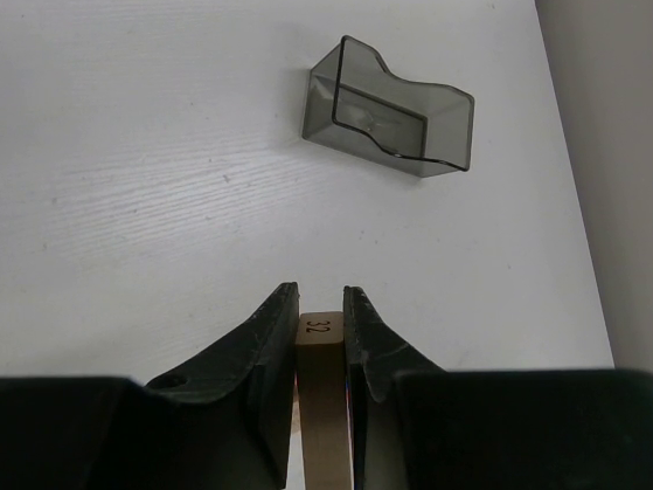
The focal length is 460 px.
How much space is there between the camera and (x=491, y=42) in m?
0.568

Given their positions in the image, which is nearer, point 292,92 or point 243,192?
point 243,192

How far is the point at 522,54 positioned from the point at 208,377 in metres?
0.657

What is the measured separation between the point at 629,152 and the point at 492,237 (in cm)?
25.7

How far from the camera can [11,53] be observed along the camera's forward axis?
0.317 meters

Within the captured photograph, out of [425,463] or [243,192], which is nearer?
[425,463]

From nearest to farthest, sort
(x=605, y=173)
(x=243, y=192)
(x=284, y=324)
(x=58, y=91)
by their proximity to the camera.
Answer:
(x=284, y=324), (x=58, y=91), (x=243, y=192), (x=605, y=173)

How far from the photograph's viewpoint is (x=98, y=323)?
1.101 feet

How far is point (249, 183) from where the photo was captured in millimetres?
399

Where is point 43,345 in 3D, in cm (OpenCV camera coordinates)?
(-19.5, 6.9, 31.8)

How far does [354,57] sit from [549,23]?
0.421m

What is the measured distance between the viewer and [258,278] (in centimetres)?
39.9

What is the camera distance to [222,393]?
0.062 m

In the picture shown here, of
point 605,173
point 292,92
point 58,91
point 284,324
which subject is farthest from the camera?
point 605,173

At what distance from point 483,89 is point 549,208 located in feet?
0.616

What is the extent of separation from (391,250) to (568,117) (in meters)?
0.395

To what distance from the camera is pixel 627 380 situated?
0.033m

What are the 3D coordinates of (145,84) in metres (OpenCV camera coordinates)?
(-0.142, -0.126, 0.360)

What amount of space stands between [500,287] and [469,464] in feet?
1.850

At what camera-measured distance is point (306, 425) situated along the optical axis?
13.2 centimetres

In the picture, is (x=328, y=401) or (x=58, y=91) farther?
(x=58, y=91)

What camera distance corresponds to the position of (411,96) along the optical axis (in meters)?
0.460

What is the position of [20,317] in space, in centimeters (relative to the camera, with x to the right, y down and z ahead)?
(-20.8, 4.9, 31.2)
